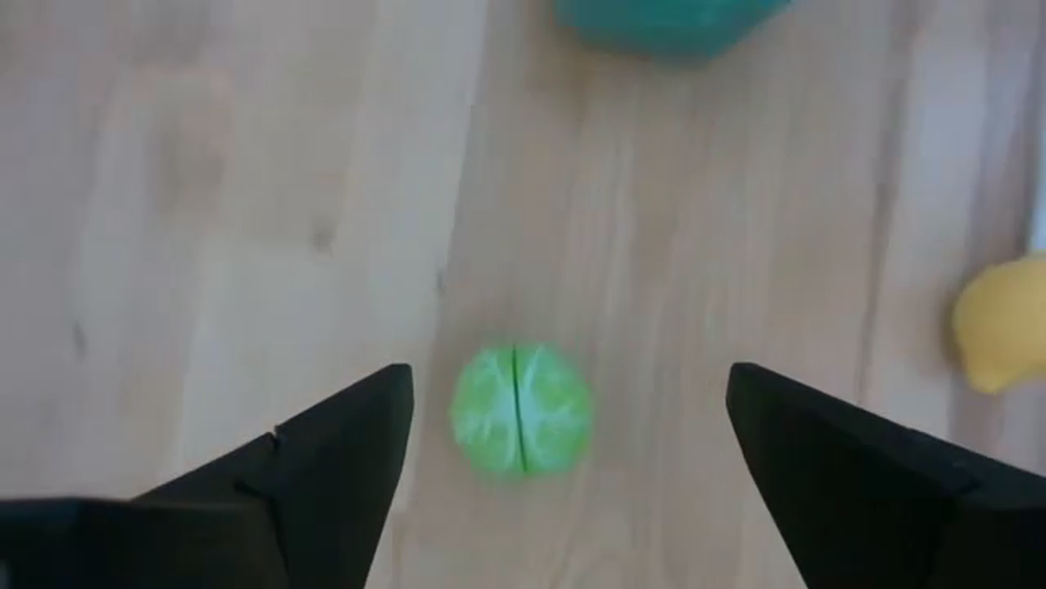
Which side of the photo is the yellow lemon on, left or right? right
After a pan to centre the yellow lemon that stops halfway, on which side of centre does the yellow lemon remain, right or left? right
